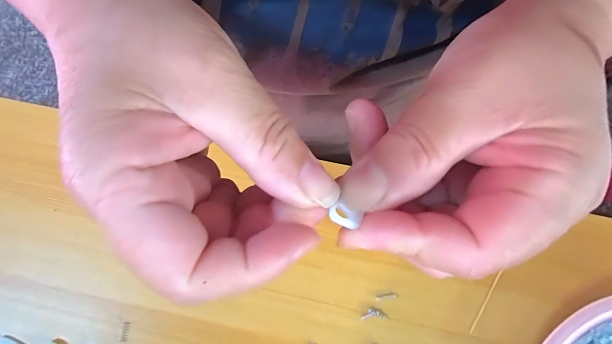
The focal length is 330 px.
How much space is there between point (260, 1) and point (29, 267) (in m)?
0.226

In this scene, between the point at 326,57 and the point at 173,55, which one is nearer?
the point at 173,55

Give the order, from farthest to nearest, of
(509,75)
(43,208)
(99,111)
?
(43,208)
(509,75)
(99,111)

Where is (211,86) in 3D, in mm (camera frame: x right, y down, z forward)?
(-28, -25, 93)

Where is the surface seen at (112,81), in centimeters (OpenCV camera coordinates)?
(-5.3, -2.5, 8.6)

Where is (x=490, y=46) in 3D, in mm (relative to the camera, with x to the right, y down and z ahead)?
(59, -41, 114)

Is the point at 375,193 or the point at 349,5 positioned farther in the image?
the point at 349,5

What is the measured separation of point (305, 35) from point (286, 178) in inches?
4.74

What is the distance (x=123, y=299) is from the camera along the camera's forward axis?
0.204 meters

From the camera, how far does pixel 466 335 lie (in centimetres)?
21.1

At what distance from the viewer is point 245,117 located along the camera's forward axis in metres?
0.097

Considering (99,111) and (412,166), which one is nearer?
(99,111)

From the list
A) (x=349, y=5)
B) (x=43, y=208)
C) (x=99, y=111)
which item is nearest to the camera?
(x=99, y=111)

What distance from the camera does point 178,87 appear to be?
0.091 m

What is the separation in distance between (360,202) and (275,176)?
3.1cm

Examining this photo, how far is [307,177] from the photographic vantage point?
0.108 m

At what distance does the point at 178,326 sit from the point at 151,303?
0.073 ft

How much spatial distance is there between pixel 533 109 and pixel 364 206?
0.058m

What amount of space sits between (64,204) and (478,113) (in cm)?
24.9

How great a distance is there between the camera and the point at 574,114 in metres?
0.106

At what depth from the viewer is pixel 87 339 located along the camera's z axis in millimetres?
195

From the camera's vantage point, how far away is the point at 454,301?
0.218 m

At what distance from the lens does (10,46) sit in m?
0.844
